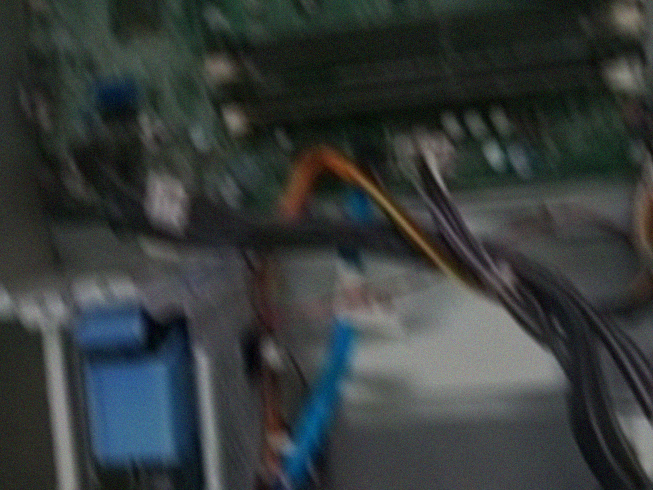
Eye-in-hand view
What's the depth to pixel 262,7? Pixel 262,7 sits about 0.35 meters away.
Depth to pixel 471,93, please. Around 0.33 meters.
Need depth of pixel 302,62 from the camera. I'd say 0.35 meters.
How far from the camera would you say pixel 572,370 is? Estimated at 0.27 meters.
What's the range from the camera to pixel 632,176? The depth is 0.35 meters.
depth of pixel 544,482 It's 0.38 meters away.
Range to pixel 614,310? Pixel 614,310 sits about 0.31 meters away.
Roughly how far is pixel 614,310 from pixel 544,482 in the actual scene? 0.10 meters
